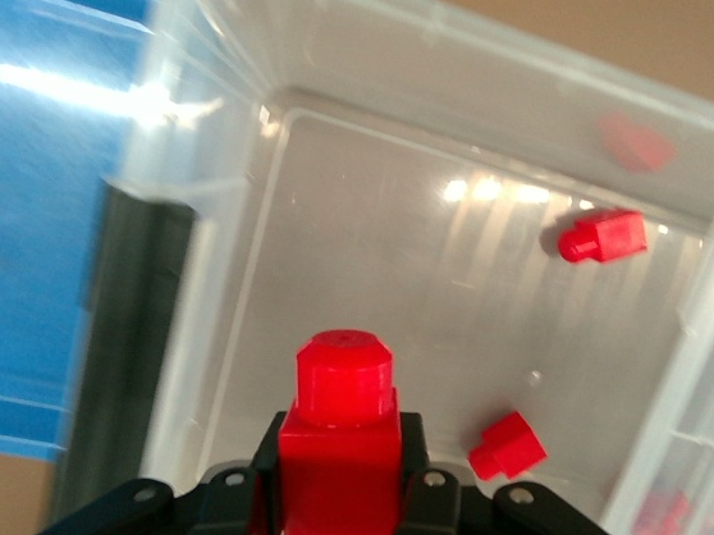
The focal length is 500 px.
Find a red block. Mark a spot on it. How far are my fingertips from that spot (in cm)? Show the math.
Where the fingertips would meet: at (346, 460), depth ≈ 16.4 cm
Red block: at (339, 455), depth ≈ 12.7 cm
Forward = object depth - fingertip depth = 12.7 - 16.4 = -3.7 cm
Right of the fingertips ≈ 0.1 cm
Down from the fingertips ≈ -1.6 cm
Total distance = sqrt(forward^2 + right^2 + down^2) = sqrt((-3.7)^2 + 0.1^2 + (-1.6)^2) = 4.0 cm
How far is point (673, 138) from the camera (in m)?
0.233
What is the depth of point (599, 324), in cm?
41.1
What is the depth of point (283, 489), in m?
0.130
